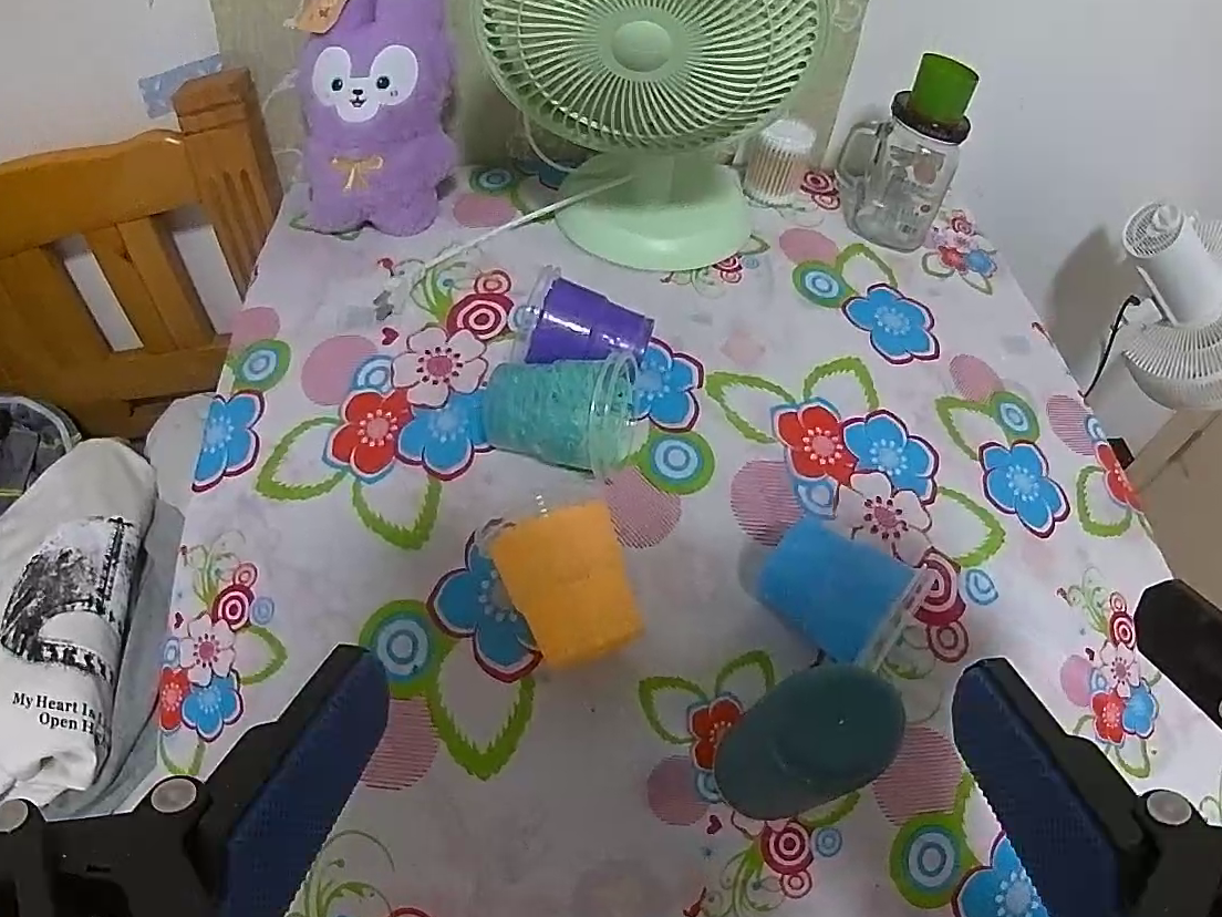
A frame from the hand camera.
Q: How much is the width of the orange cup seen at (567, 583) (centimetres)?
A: About 5.9 centimetres.
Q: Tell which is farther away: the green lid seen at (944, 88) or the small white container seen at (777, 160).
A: The small white container.
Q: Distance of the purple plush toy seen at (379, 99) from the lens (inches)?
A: About 17.3 inches.
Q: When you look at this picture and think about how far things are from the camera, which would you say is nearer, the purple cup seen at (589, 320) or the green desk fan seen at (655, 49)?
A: The green desk fan.
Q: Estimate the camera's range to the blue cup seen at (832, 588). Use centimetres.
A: About 33.3 centimetres.
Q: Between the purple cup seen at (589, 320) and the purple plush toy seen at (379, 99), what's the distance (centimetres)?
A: About 25.9 centimetres.
